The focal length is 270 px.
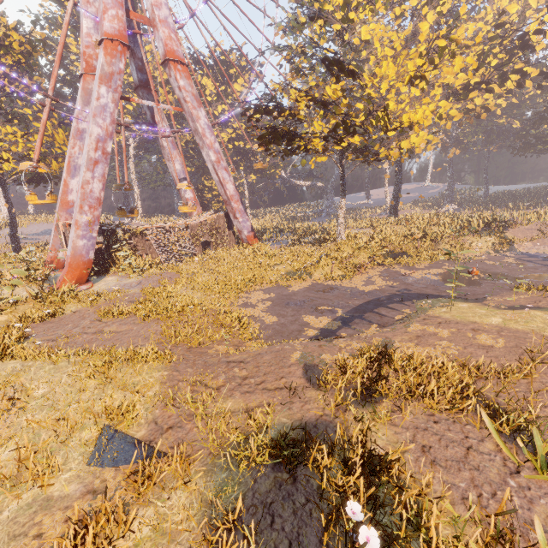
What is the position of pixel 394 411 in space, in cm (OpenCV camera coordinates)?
(246, 281, 560)

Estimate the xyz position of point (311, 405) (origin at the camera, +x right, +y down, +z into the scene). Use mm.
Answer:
(803, 2835, 5910)

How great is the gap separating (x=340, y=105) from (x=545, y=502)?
20.0 meters

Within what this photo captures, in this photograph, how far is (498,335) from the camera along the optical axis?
8320mm

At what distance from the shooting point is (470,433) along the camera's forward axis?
195 inches

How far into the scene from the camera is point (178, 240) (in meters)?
22.9

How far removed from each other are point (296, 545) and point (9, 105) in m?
43.7

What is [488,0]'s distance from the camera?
39.4m

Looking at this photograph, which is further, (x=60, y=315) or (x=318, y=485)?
(x=60, y=315)

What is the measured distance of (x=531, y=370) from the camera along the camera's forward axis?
6.52m

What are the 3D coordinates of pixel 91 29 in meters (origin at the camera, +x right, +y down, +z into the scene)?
(-14.25, -19.06, 21.36)

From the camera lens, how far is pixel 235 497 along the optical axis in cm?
412

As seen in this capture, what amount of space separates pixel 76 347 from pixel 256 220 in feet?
175

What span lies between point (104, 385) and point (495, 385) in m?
9.03

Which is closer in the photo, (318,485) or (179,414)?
(318,485)

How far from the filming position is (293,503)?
4.00 m

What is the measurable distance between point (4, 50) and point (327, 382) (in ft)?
117

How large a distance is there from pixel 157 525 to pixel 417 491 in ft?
11.8

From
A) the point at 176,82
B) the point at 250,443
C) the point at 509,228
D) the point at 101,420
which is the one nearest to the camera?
the point at 250,443

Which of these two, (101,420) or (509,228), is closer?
(101,420)

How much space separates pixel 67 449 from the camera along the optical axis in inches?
202

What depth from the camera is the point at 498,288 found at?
45.4ft

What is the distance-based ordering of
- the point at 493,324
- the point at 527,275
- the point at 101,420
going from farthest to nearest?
the point at 527,275 → the point at 493,324 → the point at 101,420
